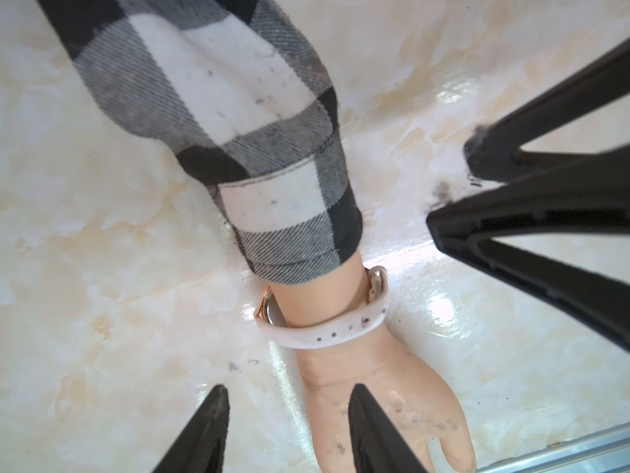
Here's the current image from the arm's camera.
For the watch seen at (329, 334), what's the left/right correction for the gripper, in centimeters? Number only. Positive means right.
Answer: 1.6
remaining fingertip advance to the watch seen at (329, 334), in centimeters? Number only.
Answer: 2.8
